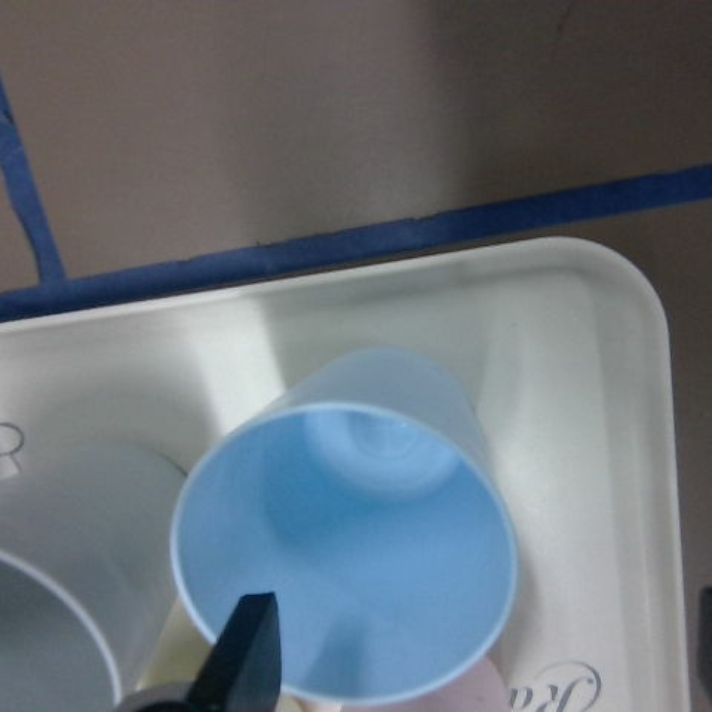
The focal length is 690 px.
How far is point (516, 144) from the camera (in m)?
0.205
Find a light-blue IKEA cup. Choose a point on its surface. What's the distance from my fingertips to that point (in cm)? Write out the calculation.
Where the fingertips would meet: pixel (484, 605), depth ~ 16.0 cm
Light-blue IKEA cup: pixel (349, 503), depth ~ 22.3 cm
Forward = object depth - fingertip depth = 22.3 - 16.0 = 6.3 cm
Right of the fingertips ~ -3.9 cm
Down from the fingertips ~ -1.1 cm
Total distance = sqrt(forward**2 + right**2 + down**2) = sqrt(6.3**2 + (-3.9)**2 + (-1.1)**2) = 7.5 cm
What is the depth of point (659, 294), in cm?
21.6
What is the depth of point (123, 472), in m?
0.213
